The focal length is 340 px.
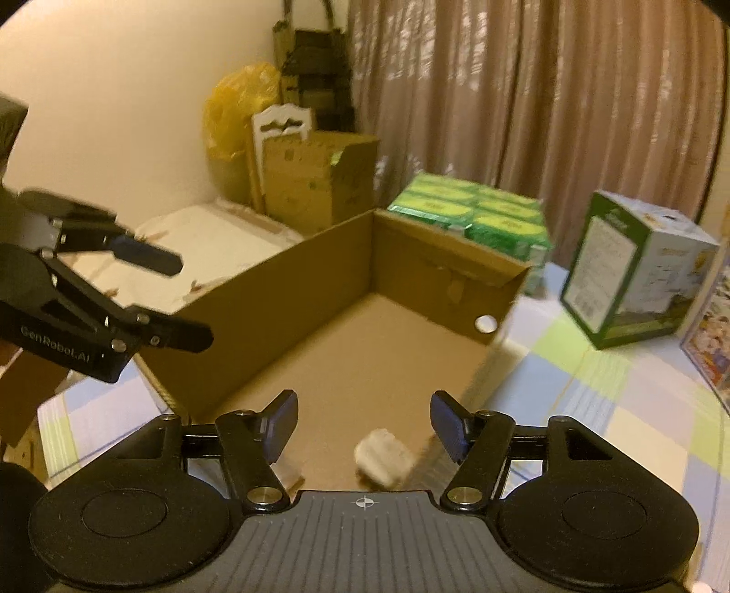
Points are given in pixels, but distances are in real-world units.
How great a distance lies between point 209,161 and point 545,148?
1.531m

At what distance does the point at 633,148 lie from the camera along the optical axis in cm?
87.9

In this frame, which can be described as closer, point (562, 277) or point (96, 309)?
point (96, 309)

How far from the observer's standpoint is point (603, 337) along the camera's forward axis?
40.7cm

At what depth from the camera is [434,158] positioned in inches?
61.86

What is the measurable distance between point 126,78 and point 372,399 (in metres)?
1.562

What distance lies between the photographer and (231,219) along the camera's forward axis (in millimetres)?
1366

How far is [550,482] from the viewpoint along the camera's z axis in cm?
5.6

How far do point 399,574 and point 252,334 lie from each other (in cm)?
32.1

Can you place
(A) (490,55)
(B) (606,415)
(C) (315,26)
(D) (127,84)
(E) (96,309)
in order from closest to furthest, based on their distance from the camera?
(E) (96,309) → (B) (606,415) → (D) (127,84) → (A) (490,55) → (C) (315,26)

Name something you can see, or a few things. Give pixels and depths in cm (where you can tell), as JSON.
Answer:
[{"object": "cardboard box", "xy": [284, 293], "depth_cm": 35.3}, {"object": "white plug", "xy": [384, 464]}]

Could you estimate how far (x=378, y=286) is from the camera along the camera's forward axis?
0.487 meters

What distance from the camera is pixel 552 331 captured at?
0.451m

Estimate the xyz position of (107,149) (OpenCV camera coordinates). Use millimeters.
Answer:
(-1090, -699, 1008)

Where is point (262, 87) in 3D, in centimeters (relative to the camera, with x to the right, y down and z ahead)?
(-45.8, -101.0, 122.4)

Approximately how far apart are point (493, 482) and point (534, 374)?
37.9 centimetres

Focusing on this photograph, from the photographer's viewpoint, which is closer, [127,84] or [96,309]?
[96,309]

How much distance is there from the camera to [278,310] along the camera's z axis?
357 millimetres
